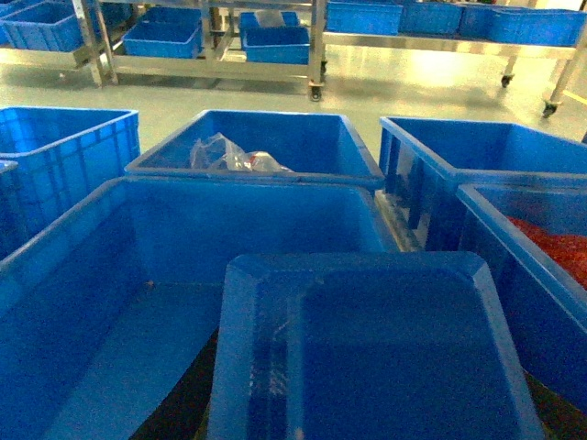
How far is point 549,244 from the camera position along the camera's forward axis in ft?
1.490

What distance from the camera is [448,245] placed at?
52.8 centimetres

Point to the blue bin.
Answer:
(111, 276)

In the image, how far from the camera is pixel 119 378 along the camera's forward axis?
0.385 meters

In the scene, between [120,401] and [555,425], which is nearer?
[555,425]

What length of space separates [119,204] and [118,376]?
19.8cm

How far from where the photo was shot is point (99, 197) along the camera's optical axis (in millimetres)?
409

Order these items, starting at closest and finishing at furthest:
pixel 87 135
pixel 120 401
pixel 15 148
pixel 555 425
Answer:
pixel 555 425, pixel 120 401, pixel 87 135, pixel 15 148

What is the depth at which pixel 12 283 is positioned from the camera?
0.928 ft

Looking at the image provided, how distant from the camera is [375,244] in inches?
14.35

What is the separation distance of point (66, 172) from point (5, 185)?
0.149 meters

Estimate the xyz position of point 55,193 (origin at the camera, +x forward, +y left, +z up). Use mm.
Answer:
(607, 406, 56)

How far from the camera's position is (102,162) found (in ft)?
2.452

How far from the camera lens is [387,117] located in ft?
2.991

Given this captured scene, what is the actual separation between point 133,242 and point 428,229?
430mm

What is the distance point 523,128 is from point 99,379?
3.159ft

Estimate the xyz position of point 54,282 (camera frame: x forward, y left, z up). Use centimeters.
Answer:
(33.1, 22.2, -4.9)

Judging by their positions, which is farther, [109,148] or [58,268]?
[109,148]
